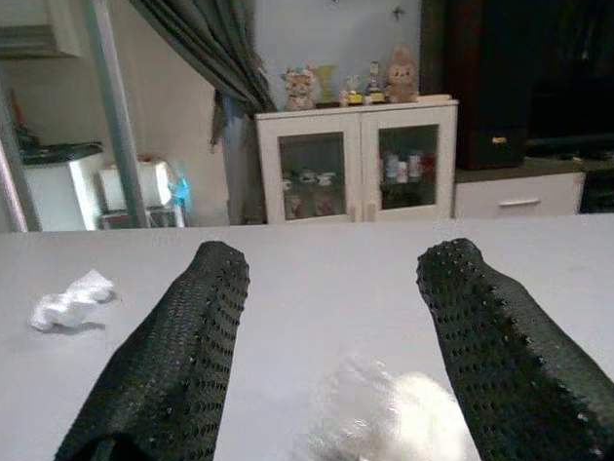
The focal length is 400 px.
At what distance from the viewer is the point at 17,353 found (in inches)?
13.52

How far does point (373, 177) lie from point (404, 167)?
111mm

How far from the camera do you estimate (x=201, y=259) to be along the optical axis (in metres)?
0.088

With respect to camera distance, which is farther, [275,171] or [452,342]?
[275,171]

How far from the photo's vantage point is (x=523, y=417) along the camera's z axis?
6.4 centimetres

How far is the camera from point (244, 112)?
1280 mm

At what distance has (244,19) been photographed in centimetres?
117.0

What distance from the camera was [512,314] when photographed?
68 mm

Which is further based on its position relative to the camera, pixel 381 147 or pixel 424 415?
pixel 381 147

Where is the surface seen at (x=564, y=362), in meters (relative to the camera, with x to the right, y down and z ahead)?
(0.039, 0.020, 0.060)

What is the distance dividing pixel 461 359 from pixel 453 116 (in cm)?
117.9

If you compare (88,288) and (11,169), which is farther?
(11,169)

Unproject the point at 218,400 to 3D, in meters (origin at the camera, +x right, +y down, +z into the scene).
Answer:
(-0.017, 0.032, 0.076)

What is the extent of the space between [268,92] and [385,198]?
0.507 meters

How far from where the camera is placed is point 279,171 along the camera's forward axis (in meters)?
1.122

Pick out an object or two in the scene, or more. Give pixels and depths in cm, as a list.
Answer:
- white tissue wad (385,415): 18.6 cm

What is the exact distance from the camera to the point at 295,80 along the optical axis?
3.991 ft

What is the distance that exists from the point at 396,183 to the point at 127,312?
3.135ft
